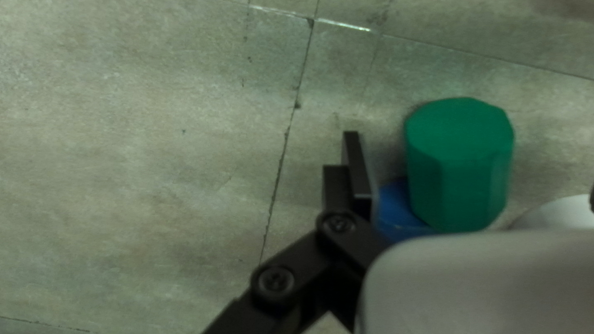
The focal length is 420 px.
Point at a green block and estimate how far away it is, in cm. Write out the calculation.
Pixel: (460, 165)
Endpoints: (406, 167), (511, 162)
Apparent size = √((511 - 406)² + (167 - 162)²) = 105 px
Physical size ≈ 3.7 cm
Distance from the camera = focal length · physical size / apparent size = 420 · 3.7 / 105 = 14.8 cm
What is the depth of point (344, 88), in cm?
17.3
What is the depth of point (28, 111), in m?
0.197
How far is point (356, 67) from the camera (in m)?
0.167
